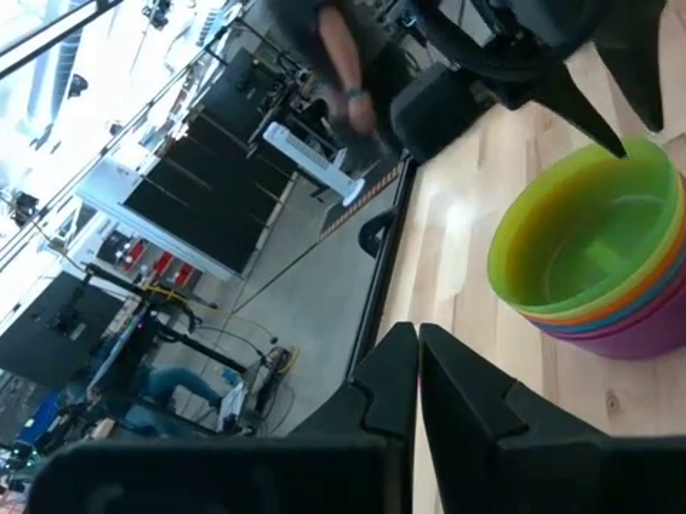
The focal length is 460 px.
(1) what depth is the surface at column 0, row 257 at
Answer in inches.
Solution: 163.7
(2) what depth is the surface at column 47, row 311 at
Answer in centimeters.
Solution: 306.0
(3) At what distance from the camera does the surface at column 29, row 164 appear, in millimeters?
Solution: 4373
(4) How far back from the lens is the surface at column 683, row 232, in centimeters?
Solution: 21.7
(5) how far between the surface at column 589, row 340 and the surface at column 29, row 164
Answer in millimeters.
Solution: 5162
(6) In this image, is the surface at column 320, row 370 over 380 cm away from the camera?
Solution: nope
